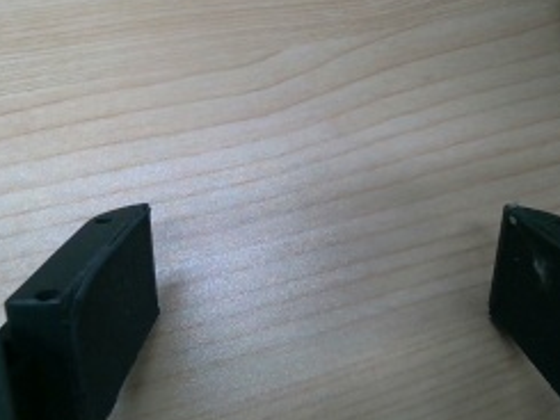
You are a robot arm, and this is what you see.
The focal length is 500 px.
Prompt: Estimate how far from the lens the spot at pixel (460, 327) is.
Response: 10.4 cm

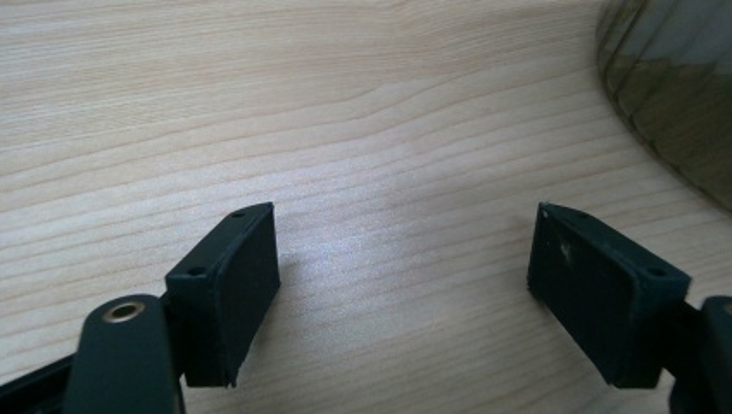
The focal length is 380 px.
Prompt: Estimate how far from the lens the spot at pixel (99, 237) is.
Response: 11.1 cm

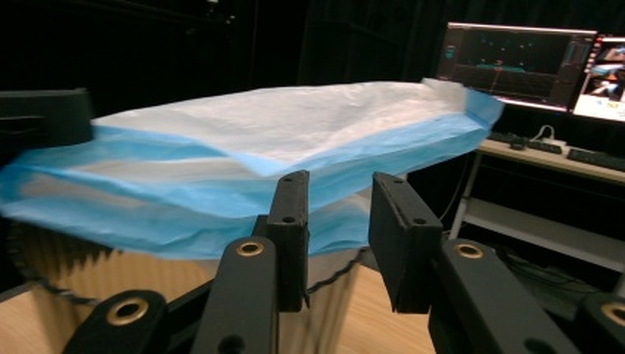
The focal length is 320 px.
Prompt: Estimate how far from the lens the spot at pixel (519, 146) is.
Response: 130.6 cm

